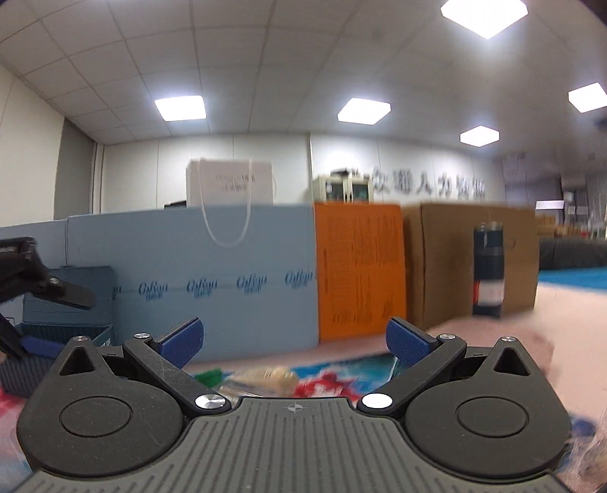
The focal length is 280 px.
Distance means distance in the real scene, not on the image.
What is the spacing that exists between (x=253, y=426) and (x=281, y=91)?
331.8 centimetres

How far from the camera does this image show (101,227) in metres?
0.403

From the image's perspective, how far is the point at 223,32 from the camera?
169.3 centimetres

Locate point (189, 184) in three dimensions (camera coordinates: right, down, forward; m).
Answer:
(-0.183, -0.121, 0.468)

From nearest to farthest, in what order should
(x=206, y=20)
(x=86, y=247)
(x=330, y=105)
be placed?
1. (x=86, y=247)
2. (x=206, y=20)
3. (x=330, y=105)

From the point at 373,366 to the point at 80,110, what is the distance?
374.2cm

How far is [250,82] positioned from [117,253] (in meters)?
2.802

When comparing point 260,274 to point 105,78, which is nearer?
point 260,274

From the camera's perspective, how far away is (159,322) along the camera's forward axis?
1.425ft

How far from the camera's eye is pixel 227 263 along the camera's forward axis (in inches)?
18.47

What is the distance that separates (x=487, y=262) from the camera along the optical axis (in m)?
0.423

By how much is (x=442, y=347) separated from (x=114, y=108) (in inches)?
145.74

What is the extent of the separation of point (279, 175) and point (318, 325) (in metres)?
3.765

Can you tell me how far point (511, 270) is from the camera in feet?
1.748

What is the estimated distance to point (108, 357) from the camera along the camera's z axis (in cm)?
7.6

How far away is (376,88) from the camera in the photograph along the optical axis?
8.925ft

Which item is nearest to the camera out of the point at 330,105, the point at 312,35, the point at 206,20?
the point at 206,20

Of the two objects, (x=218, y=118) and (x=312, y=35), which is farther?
(x=218, y=118)

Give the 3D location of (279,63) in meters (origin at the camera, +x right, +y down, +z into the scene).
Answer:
(-0.129, -1.782, 2.254)

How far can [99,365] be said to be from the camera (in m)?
0.062

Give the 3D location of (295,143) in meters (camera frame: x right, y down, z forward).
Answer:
(0.040, -1.666, 4.112)

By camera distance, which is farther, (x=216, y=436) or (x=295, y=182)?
(x=295, y=182)

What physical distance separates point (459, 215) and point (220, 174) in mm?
488
